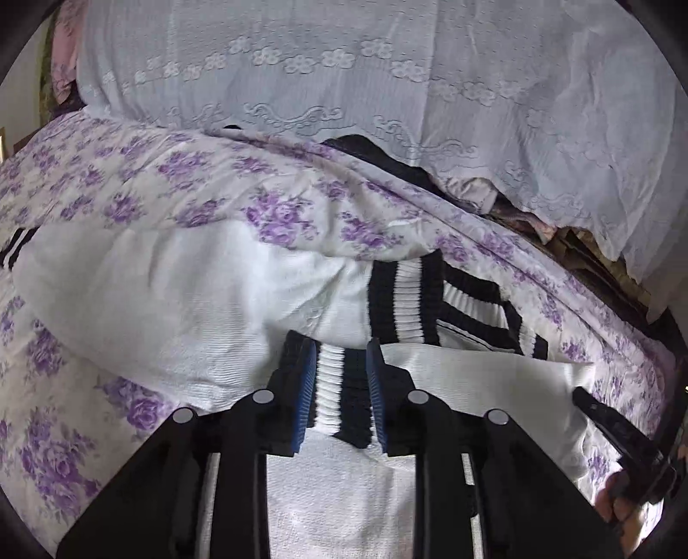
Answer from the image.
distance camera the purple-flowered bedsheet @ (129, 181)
22.6 cm
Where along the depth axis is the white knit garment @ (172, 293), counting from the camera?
16.2 cm
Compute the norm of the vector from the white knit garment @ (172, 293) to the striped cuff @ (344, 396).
14.0 cm
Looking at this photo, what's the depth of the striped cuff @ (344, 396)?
15.9 cm
